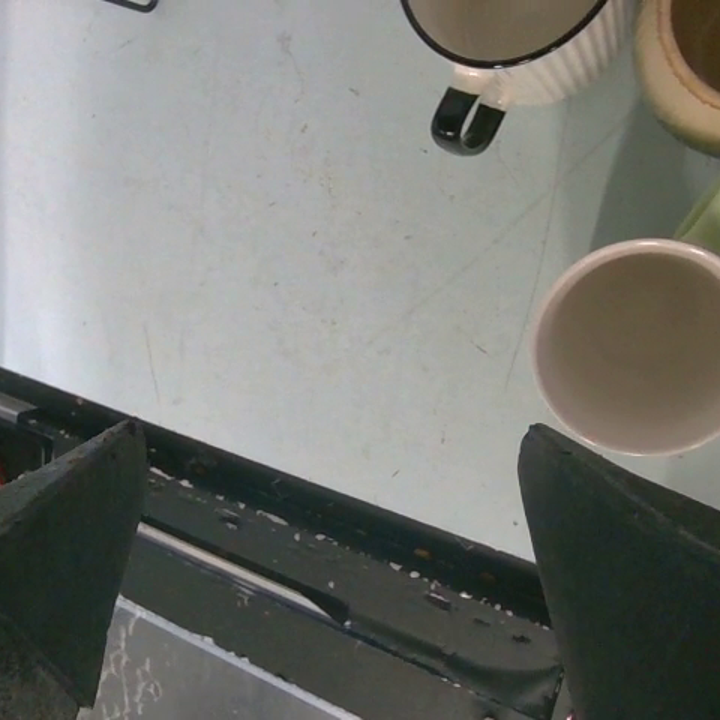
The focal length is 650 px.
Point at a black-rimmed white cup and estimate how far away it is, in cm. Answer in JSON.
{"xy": [542, 59], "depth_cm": 24.1}
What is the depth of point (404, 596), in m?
0.409
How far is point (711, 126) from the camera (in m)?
0.237
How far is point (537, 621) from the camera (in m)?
0.375
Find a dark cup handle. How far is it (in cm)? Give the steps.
Position in the image: (458, 138)
Opposite edges: (451, 152), (477, 97)
Apparent size = √((477 - 451)² + (152 - 97)²) = 61 px
Actual size ≈ 2.4 cm
Distance from the camera = focal length · actual size / apparent size = 650 · 2.4 / 61 = 25.6 cm
